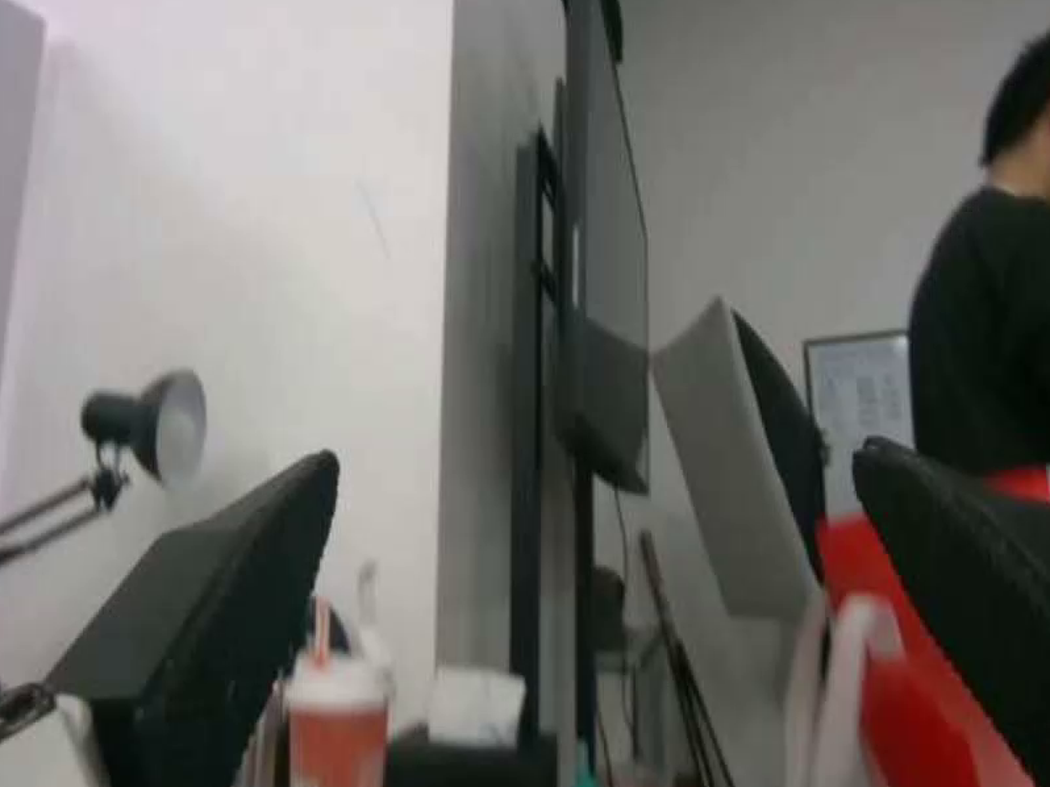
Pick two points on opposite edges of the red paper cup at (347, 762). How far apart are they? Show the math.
True size ≈ 7.0 cm
Opposite edges: (291, 762), (383, 762)
Size in the image = 383 - 291 = 92 px
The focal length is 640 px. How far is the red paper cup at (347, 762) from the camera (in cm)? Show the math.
Depth = focal length × true size / size in the image = 640 × 7.0 / 92 = 48.7 cm
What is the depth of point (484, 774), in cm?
74.3
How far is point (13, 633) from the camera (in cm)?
106.8
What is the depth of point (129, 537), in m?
1.04
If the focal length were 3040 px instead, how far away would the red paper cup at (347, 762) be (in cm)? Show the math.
Depth = focal length × true size / size in the image = 3040 × 7.0 / 92 = 231.3 cm
